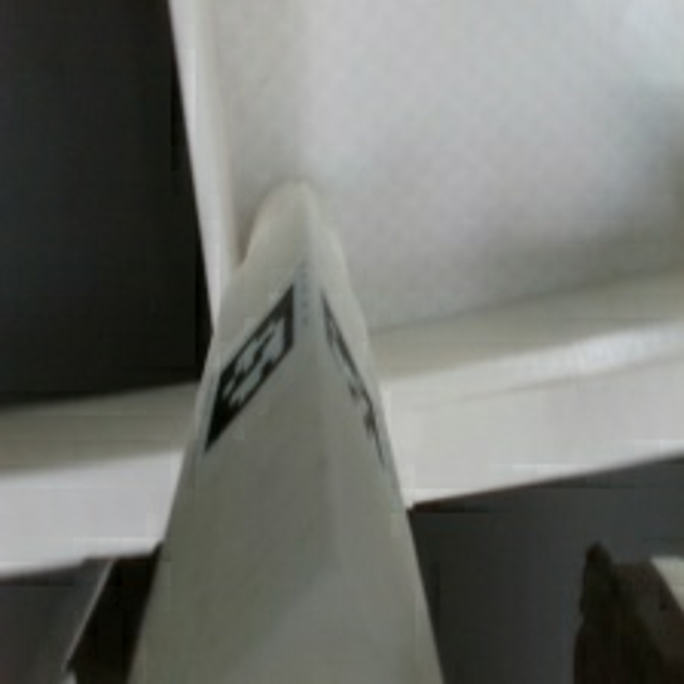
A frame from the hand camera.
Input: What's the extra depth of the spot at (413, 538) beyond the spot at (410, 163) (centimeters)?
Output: Roughly 4cm
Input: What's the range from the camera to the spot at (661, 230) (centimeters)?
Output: Roughly 18cm
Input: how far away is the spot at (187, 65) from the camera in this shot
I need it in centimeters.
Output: Roughly 13cm
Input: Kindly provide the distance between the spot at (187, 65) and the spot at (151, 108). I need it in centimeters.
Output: Roughly 4cm
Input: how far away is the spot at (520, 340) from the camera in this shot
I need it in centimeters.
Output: Roughly 17cm
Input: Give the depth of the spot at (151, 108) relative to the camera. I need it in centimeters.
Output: Roughly 16cm
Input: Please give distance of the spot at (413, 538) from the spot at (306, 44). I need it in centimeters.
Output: Roughly 12cm
